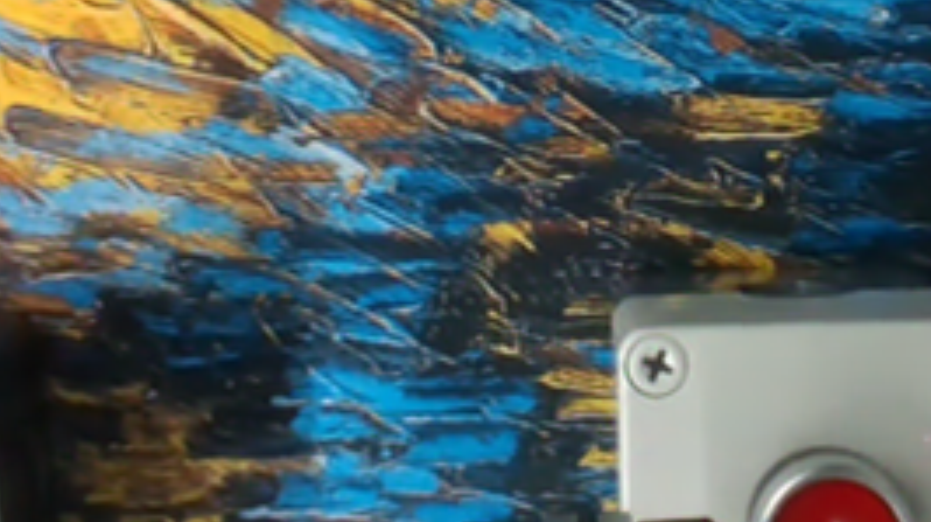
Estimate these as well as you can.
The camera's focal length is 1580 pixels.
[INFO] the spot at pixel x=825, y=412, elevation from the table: 82 mm
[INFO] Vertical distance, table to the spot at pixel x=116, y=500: 0 mm
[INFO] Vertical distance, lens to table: 371 mm
